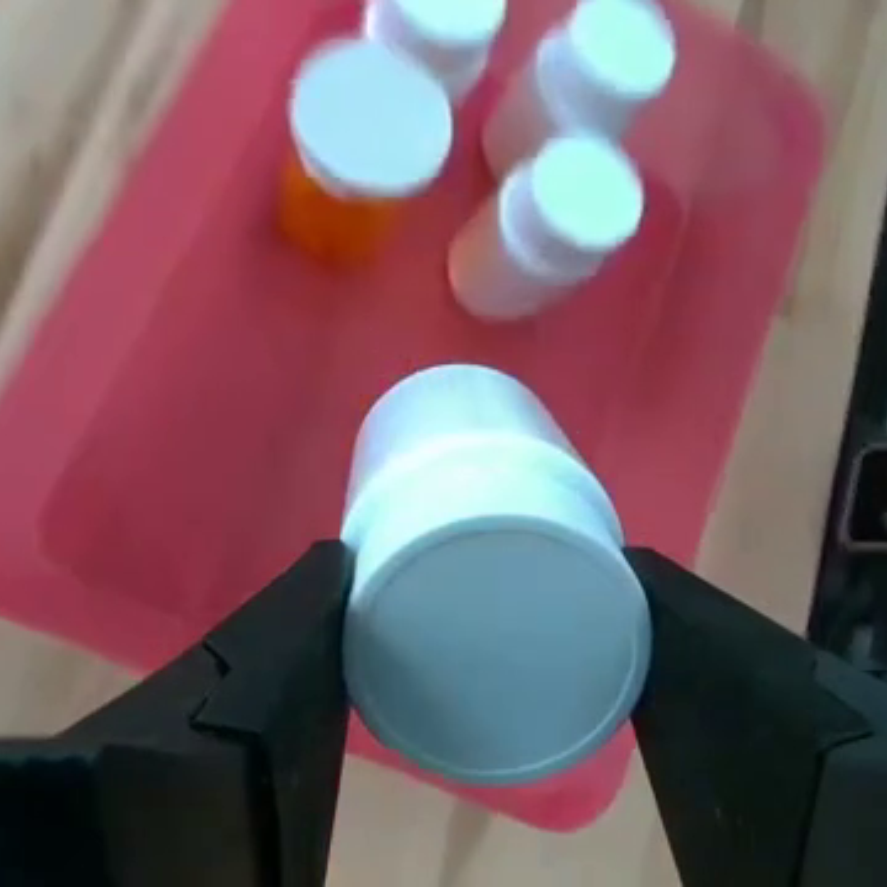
**Question:** Trimming a strip off just one side edge, which side, left or right, would you crop to cut out the pill bottle @ 365,107 but keep the white cap @ 570,208?
**Answer:** Left

**Question:** Turn this picture upside down. Is the white cap @ 570,208 then on the right or left of the pill bottle @ 365,107?
**Answer:** Left

